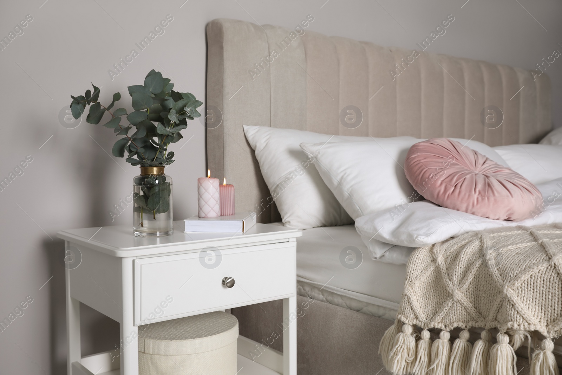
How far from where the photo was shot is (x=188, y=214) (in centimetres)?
162

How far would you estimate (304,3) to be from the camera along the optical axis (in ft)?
6.27

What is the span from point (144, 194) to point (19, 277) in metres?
0.54

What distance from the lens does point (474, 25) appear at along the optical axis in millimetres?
2578

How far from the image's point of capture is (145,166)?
1.15 m

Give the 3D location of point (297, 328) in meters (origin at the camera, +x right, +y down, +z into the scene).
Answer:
(0.05, 0.44, 1.43)

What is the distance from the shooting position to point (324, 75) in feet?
5.97

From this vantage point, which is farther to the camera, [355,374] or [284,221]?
[284,221]

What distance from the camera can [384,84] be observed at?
79.7 inches

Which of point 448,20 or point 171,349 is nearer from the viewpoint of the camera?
point 171,349

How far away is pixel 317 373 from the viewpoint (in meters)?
1.37

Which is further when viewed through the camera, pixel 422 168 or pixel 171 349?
pixel 422 168

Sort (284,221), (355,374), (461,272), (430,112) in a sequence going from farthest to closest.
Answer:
(430,112) > (284,221) > (355,374) > (461,272)

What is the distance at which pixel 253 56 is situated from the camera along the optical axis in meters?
1.64

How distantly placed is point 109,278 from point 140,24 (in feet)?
2.87

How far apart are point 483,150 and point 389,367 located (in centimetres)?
105

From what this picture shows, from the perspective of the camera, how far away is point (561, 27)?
303 cm

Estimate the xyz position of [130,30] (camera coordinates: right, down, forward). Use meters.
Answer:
(-0.49, -0.51, 1.48)

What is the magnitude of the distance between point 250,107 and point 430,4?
1.33 m

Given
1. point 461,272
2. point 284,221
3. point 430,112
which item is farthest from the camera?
point 430,112

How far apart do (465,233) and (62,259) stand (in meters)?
1.16

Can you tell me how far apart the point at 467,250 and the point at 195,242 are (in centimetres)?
61

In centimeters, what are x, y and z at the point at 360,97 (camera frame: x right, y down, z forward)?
(34, -39, 194)
